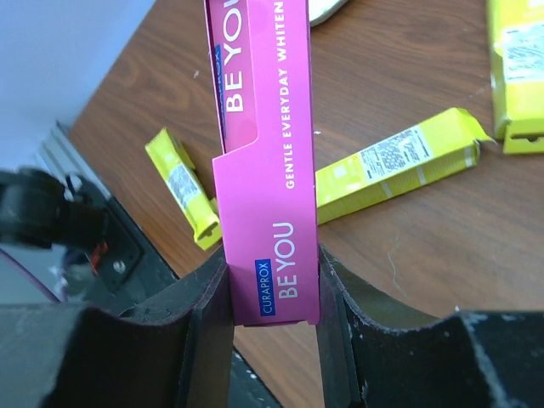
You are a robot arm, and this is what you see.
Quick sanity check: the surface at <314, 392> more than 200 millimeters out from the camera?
Yes.

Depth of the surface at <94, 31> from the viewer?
583 millimeters.

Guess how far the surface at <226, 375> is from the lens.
109 millimeters.

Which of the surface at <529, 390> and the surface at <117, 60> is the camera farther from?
The surface at <117, 60>.

